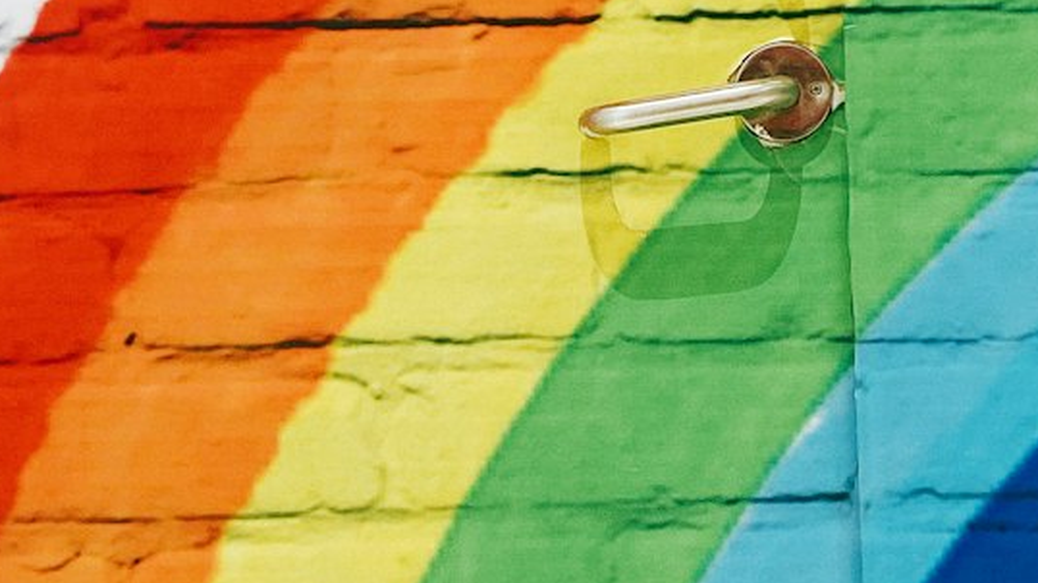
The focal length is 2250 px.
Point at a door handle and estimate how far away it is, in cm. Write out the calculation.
Pixel: (747, 93)
Edges: (583, 122), (838, 85)
Apparent size = √((838 − 583)² + (122 − 85)²) = 258 px
True size ≈ 13.1 cm
Depth = focal length × true size ÷ apparent size = 2250 × 13.1 ÷ 258 = 114.2 cm
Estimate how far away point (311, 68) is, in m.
1.170
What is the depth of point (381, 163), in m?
1.168
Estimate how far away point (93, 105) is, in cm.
117.3
